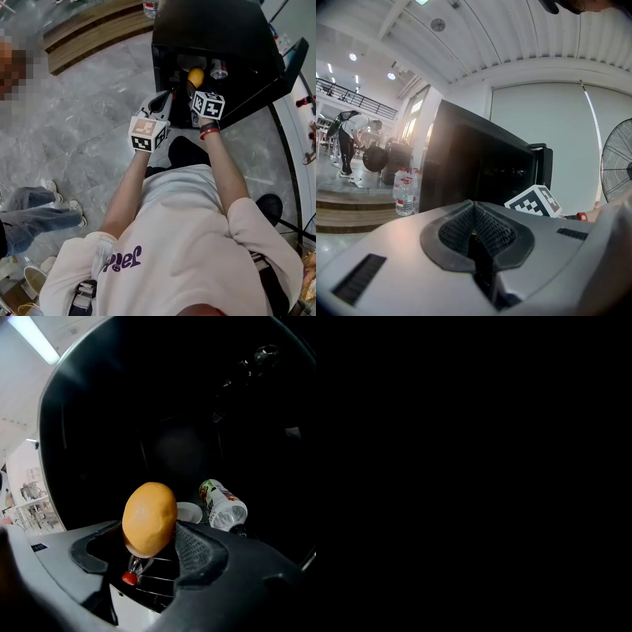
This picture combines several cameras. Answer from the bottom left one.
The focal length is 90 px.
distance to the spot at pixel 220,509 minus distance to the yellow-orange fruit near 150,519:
0.082 meters
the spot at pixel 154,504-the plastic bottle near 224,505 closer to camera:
The spot at pixel 154,504
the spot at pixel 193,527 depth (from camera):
0.072 meters
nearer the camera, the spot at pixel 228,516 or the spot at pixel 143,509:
The spot at pixel 143,509
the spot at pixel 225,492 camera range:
0.202 meters
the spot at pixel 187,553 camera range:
0.069 meters
